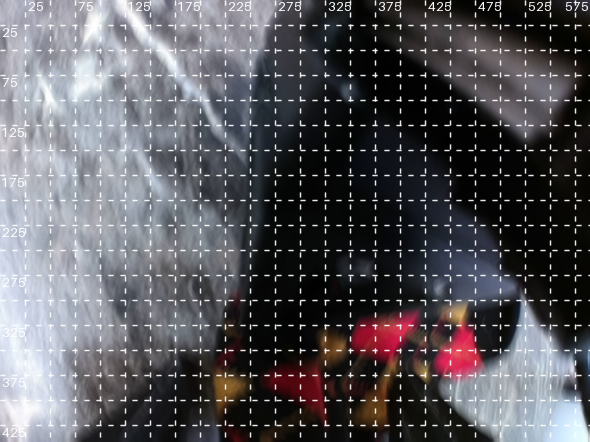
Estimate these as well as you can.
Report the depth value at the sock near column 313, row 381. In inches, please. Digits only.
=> 3.4
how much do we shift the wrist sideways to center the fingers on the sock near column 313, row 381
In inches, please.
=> 0.3 to the right
